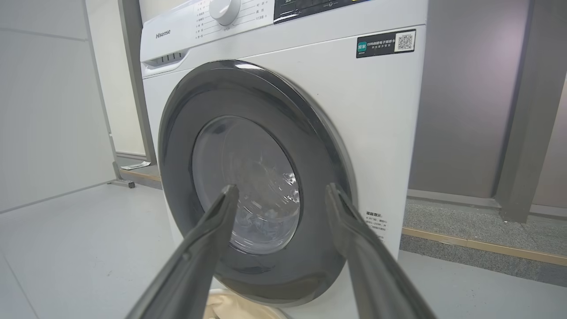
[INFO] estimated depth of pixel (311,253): 37 centimetres.
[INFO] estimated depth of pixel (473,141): 99 centimetres.
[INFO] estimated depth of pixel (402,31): 27 centimetres.
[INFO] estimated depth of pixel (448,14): 92 centimetres.
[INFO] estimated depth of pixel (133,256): 101 centimetres.
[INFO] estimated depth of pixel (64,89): 127 centimetres.
